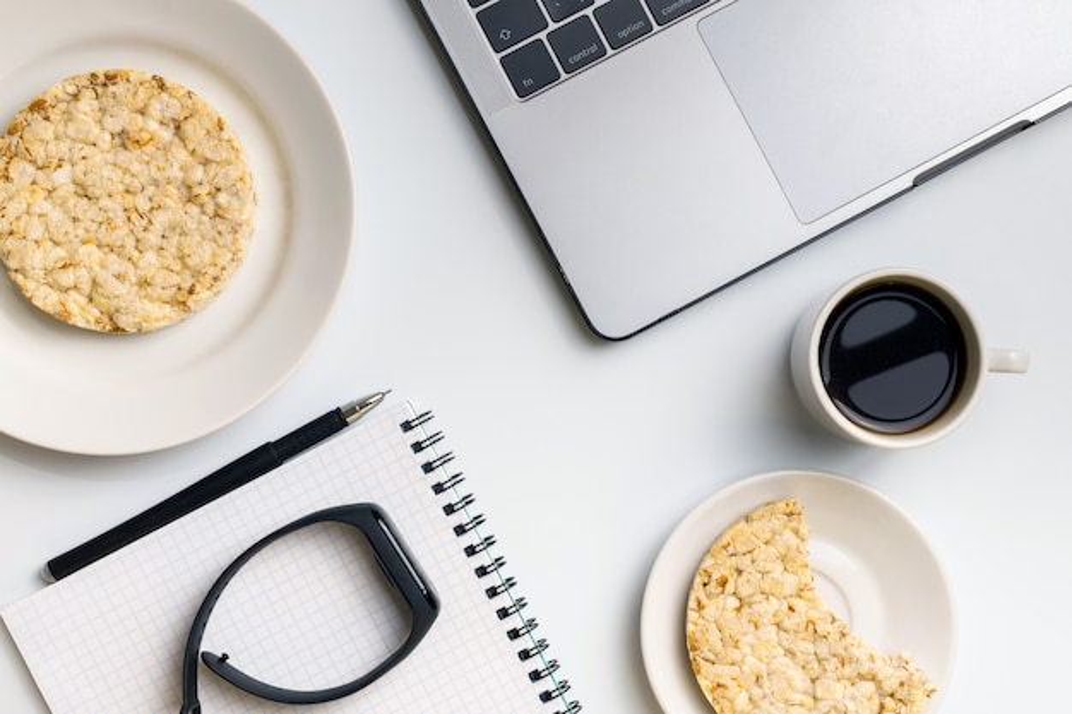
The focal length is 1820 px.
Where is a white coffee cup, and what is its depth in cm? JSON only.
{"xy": [891, 360], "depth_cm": 65.2}
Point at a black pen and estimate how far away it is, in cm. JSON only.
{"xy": [209, 487], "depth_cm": 65.0}
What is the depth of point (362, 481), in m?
0.66
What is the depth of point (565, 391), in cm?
66.8
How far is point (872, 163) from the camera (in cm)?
65.3
